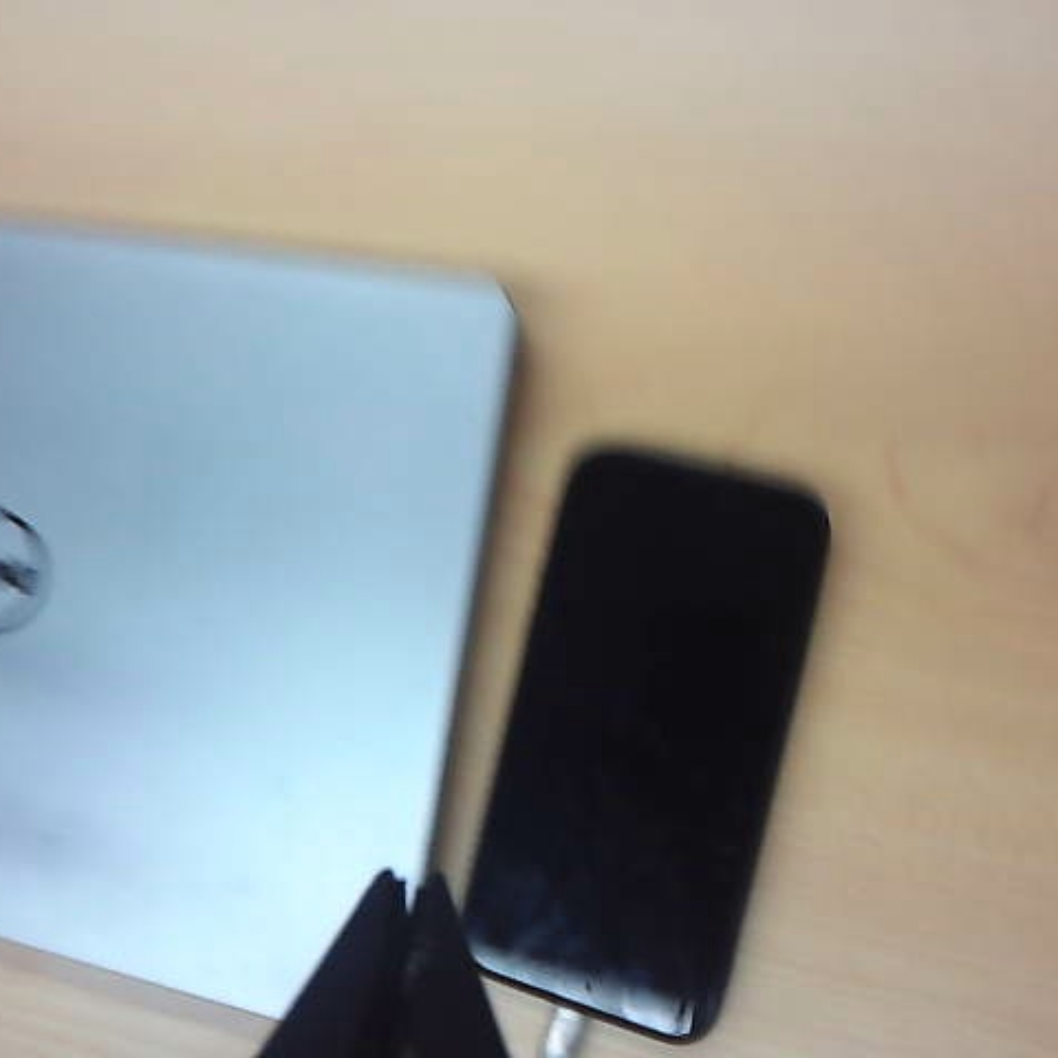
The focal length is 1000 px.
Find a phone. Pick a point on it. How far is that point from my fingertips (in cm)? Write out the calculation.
Where the fingertips would meet: at (414, 915), depth ≈ 9.6 cm
Phone: at (668, 633), depth ≈ 29.5 cm
Ahead = object depth − fingertip depth = 29.5 − 9.6 = 19.9 cm
Right of the fingertips ≈ 5.6 cm
Down from the fingertips ≈ -0.5 cm
Straight-line distance = √(ahead² + right² + down²) = √(19.9² + 5.6² + (-0.5)²) = 20.7 cm
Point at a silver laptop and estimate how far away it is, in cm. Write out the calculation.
Location: (139, 501)
Edge pixels: (73, 958), (157, 246)
Size in pixels = √((157 − 73)² + (958 − 246)²) = 717 px
Real size ≈ 22.7 cm
Depth = focal length × real size / size in pixels = 1000 × 22.7 / 717 = 31.7 cm
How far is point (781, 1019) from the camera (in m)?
0.292
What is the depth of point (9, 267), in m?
0.335
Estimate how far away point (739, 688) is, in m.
0.290
